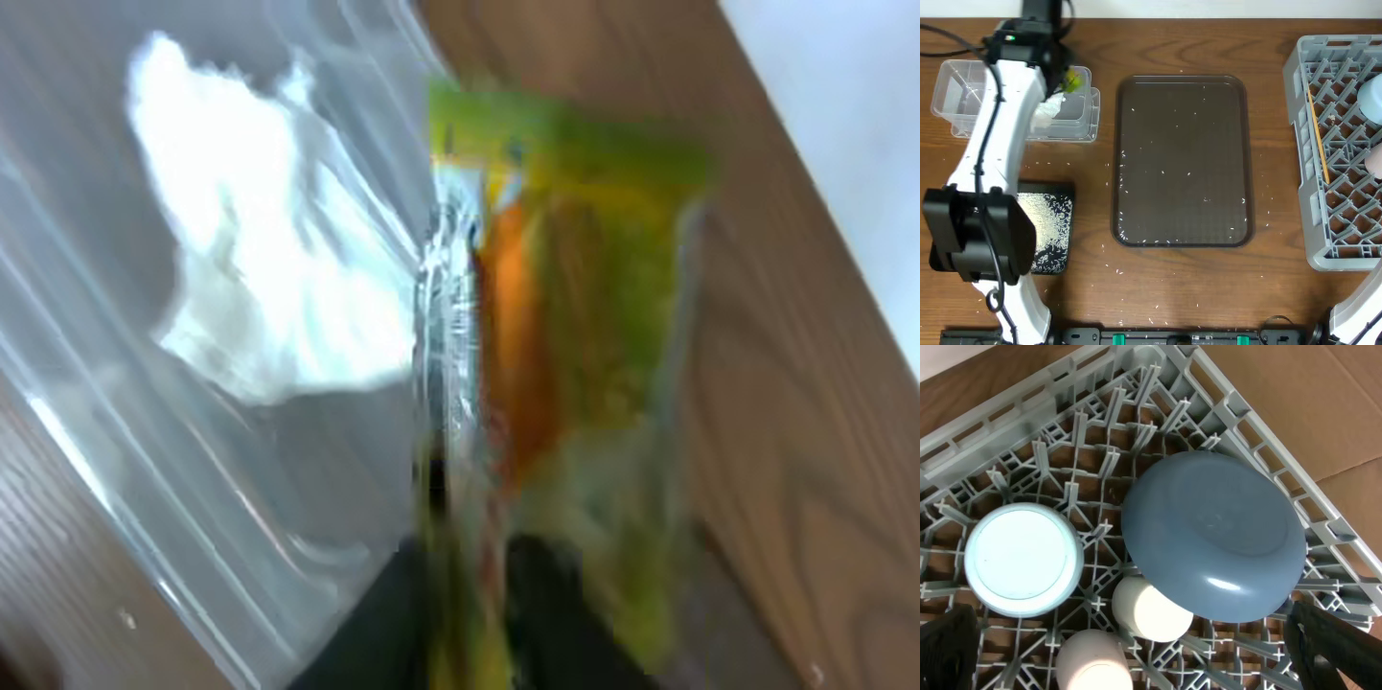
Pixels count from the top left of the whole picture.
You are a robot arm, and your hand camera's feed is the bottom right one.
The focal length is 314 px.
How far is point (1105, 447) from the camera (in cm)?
39.7
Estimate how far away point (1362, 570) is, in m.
0.381
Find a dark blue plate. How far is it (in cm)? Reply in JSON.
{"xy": [1213, 537], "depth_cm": 27.9}
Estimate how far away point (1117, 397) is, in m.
0.356
